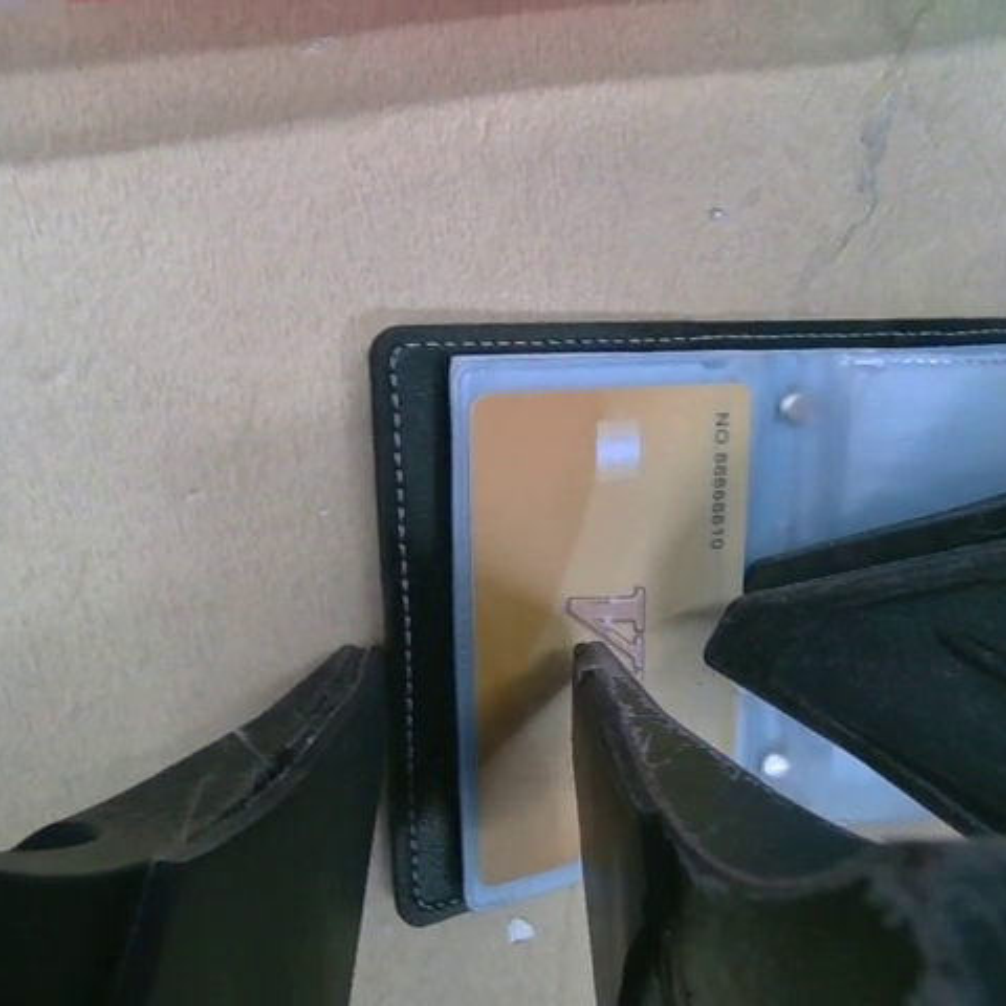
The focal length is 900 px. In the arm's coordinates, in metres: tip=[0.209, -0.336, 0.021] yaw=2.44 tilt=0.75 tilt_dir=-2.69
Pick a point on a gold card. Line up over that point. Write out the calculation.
Gold card: pixel (606, 470)
Spot straight below the gripper: (465, 651)
Error right in the picture ~ 0.025 m
Error up in the picture ~ 0.031 m
Picture right, in the arm's axes = (cos(yaw), sin(yaw)) = (cos(2.44), sin(2.44)) = (-0.764, 0.645)
Picture up, in the arm's axes = (-sin(yaw), cos(yaw)) = (-0.645, -0.764)
Move = error right * picture right + error up * picture up = 0.025 * (-0.764, 0.645) + 0.031 * (-0.645, -0.764) = (-0.039, -0.008) m
Target = tip + move = (0.209, -0.336) + (-0.039, -0.008) = (0.170, -0.344) m
Distance to move = sqrt((-0.039)**2 + (-0.008)**2) = 0.040 m
Lined up already (within 0.02 m)? 0.040 >= 0.02, so no
